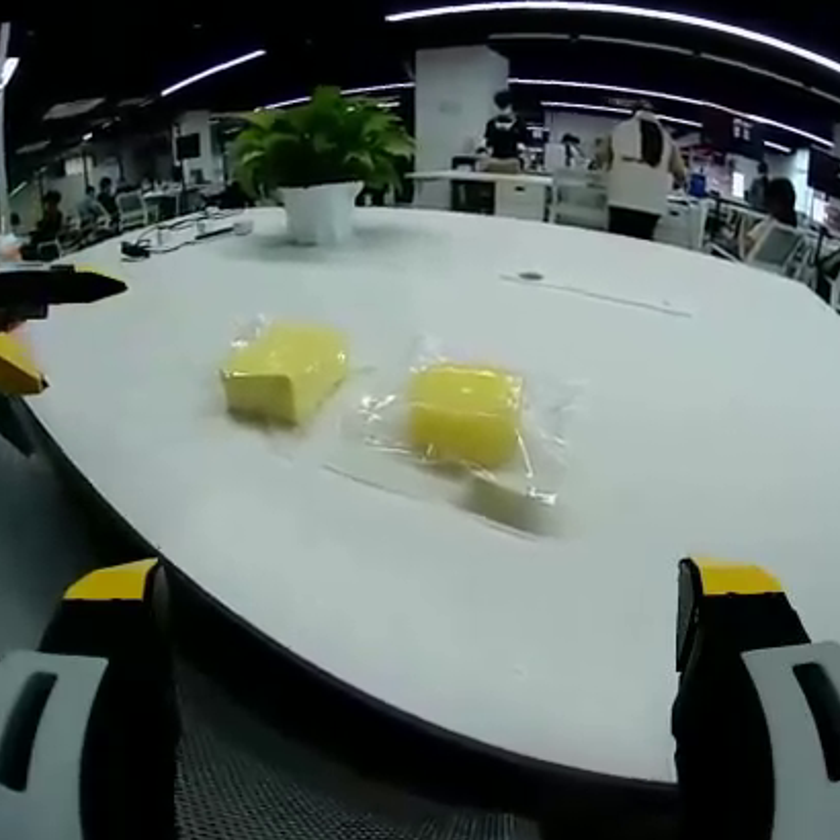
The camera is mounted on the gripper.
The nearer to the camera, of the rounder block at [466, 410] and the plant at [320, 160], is the rounder block.
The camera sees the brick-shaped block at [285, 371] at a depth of 30.5 cm.
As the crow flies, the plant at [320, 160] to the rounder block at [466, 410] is 67.6 cm.
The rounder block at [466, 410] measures 7.2 cm across.
